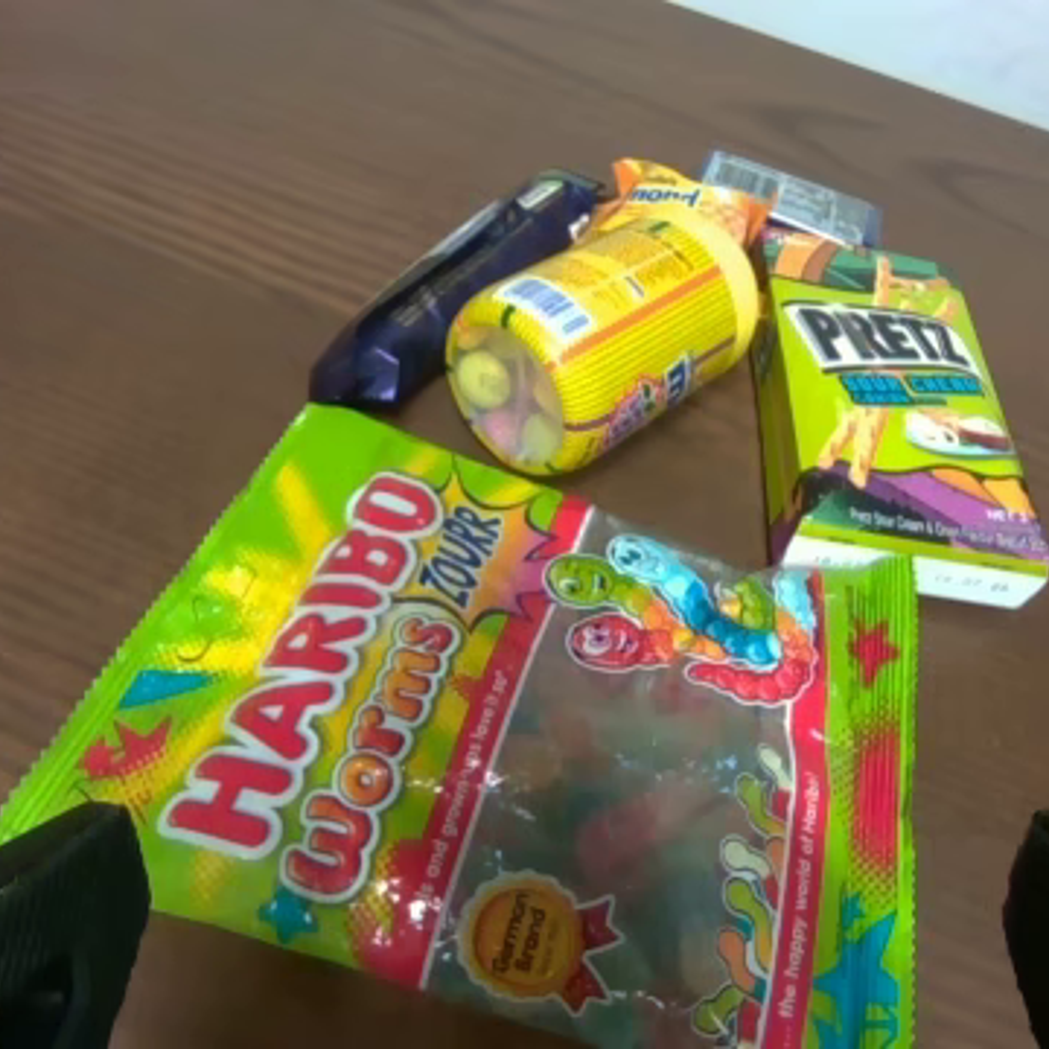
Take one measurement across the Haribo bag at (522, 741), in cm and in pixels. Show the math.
True span ≈ 18.4 cm
Edge pixels: (128, 638), (909, 843)
Apparent span = √((909 − 128)² + (843 − 638)²) = 807 px
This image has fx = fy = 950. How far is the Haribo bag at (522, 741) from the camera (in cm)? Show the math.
Depth = focal length × true span ÷ apparent span = 950 × 18.4 ÷ 807 = 21.7 cm
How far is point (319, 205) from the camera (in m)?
0.355
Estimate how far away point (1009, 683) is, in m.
0.276
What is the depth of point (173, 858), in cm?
18.8
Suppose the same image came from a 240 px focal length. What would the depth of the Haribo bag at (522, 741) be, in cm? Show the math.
Depth = focal length × true span ÷ apparent span = 240 × 18.4 ÷ 807 = 5.5 cm
